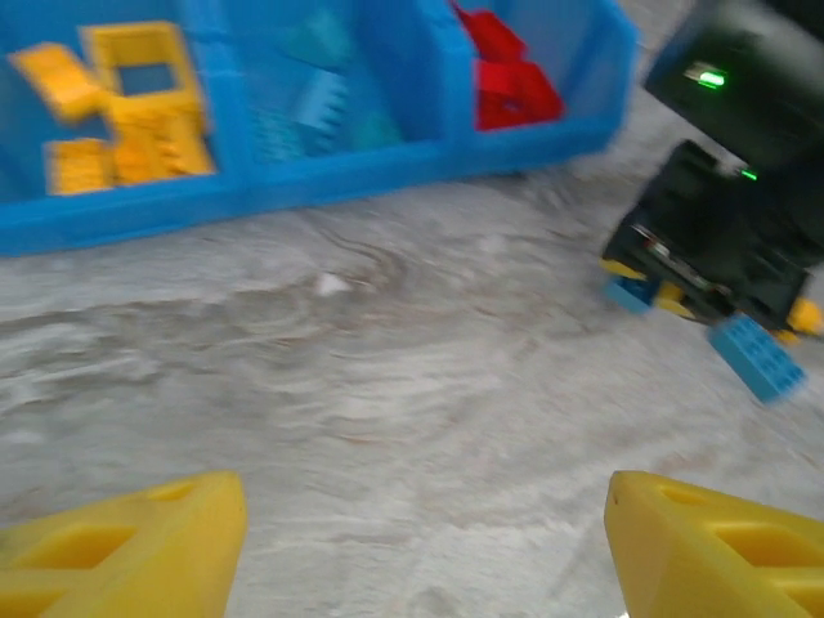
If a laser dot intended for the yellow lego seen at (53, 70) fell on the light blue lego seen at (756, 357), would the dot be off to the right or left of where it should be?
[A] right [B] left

A

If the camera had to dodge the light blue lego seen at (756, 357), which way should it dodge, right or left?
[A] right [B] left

B

